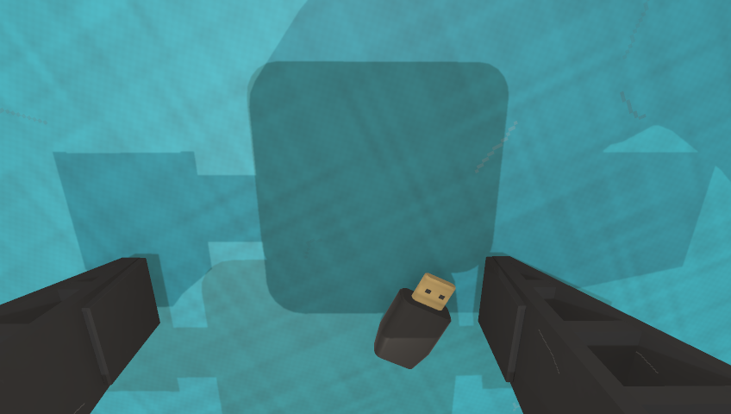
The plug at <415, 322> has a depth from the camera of 8.9 cm.
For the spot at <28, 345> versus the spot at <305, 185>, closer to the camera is the spot at <28, 345>.
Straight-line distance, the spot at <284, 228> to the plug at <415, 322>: 3.7 cm.
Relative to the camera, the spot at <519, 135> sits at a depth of 8.2 cm.
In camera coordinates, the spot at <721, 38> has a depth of 7.5 cm.
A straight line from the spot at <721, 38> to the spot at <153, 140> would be 11.7 cm long.
